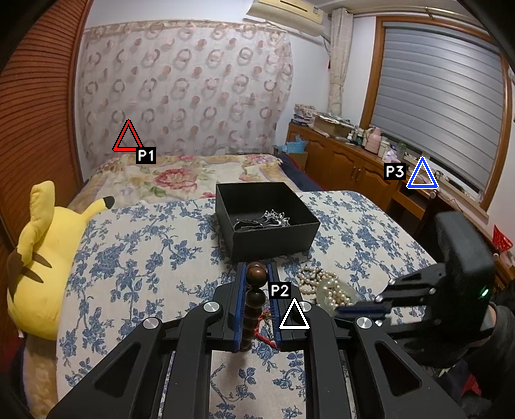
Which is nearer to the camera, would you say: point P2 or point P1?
Point P2 is closer.
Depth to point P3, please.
I'd estimate 119.7 cm.
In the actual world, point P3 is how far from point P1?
That's roughly 275.2 cm.
